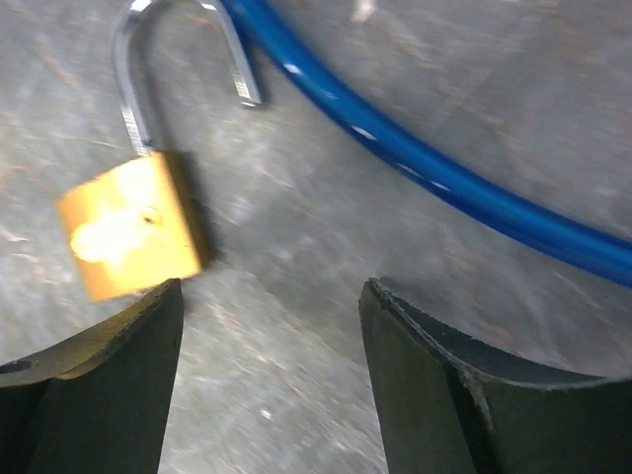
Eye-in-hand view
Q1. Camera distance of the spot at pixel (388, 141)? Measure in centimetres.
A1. 13.8

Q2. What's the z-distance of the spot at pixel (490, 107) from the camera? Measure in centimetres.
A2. 13.6

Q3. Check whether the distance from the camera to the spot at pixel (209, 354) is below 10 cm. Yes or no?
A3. no

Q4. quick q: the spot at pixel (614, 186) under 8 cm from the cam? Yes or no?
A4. no

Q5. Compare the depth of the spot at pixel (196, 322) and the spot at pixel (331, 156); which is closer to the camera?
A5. spot at pixel (331, 156)

